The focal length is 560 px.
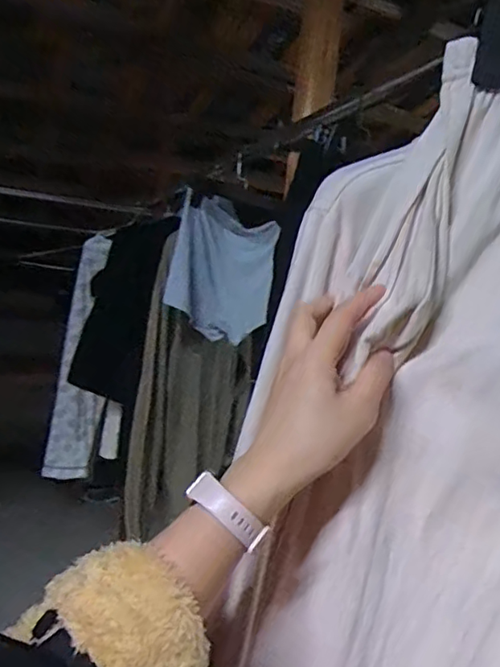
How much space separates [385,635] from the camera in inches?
16.23

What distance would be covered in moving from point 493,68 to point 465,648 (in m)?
0.404

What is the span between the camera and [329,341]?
14.96 inches

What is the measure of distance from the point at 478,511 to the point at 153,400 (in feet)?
2.861

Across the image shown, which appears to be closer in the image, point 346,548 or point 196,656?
point 196,656

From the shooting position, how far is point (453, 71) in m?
0.383

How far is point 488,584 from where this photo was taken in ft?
1.317

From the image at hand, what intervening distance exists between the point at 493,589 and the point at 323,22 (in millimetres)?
940

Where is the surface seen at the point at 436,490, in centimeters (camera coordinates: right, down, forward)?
(13.6, 11.3, 41.0)

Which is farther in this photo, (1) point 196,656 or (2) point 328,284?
(2) point 328,284

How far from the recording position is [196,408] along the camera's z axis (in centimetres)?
128.6

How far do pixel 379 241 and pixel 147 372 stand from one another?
83.7cm

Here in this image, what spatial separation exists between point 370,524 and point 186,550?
0.144 metres

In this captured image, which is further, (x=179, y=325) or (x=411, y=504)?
(x=179, y=325)

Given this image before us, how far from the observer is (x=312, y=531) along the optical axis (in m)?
0.423

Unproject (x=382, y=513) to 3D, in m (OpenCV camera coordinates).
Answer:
(0.096, 0.130, 0.410)

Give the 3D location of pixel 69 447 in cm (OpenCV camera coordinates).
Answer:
(-70.0, 44.1, 220.8)

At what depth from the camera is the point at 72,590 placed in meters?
0.304

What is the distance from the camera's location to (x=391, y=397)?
0.407 metres

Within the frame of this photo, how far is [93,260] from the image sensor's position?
220.3 centimetres

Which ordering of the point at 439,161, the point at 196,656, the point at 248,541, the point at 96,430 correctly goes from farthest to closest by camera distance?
the point at 96,430, the point at 439,161, the point at 248,541, the point at 196,656

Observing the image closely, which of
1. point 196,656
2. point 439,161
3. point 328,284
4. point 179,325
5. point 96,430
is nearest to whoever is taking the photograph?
point 196,656

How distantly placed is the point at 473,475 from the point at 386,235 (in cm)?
18.4
